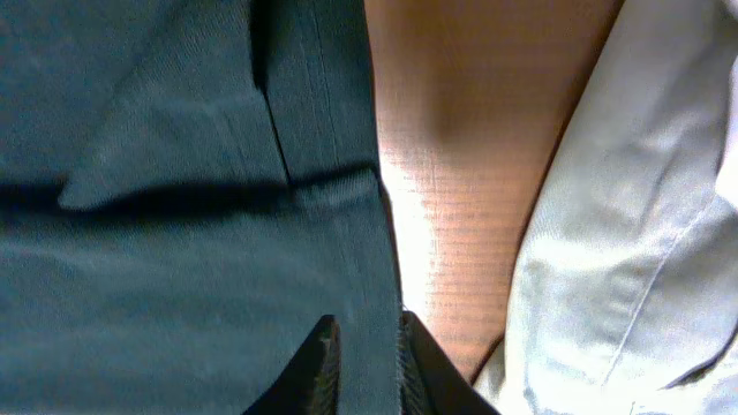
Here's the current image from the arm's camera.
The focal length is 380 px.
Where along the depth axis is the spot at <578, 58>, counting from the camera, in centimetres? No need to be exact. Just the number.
11

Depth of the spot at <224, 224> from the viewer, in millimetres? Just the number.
144

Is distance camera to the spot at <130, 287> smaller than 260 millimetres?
Yes

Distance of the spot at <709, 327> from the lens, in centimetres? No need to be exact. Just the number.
12

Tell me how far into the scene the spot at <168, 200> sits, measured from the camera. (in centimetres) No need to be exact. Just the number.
14

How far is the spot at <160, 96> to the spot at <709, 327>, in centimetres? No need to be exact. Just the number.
19

